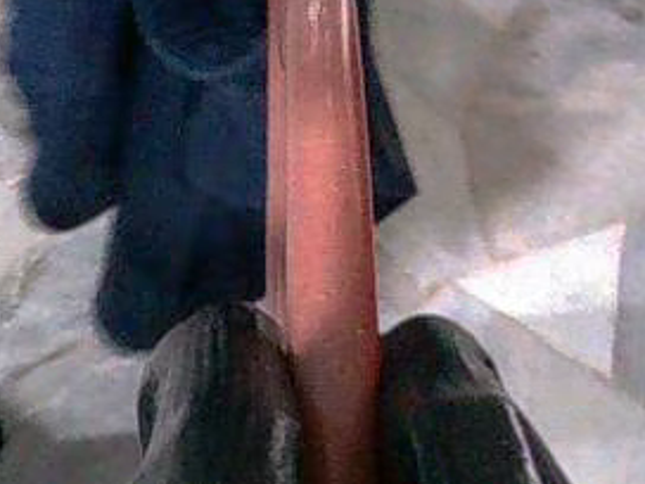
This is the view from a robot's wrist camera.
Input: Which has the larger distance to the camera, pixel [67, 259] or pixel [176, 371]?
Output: pixel [67, 259]
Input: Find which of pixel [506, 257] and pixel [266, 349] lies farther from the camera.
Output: pixel [506, 257]
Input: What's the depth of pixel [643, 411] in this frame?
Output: around 84.8 cm
